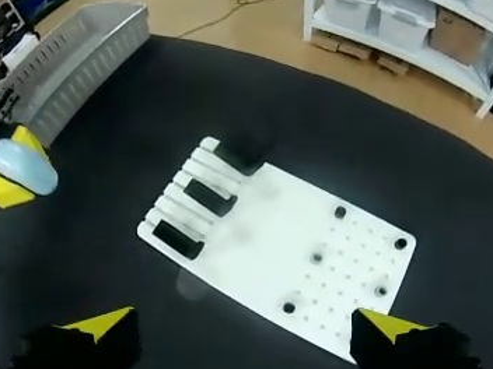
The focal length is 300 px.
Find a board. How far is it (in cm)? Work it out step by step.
Position in the image: (289, 255)
Opposite edges: (244, 305), (308, 182)
Apparent size = √((308 - 244)² + (305 - 182)²) = 139 px
Real size ≈ 15.7 cm
Distance = focal length × real size / apparent size = 300 × 15.7 / 139 = 33.9 cm
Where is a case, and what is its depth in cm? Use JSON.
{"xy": [23, 168], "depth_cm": 14.2}
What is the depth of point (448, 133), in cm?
36.9
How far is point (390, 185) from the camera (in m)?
0.343
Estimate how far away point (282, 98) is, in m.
0.410
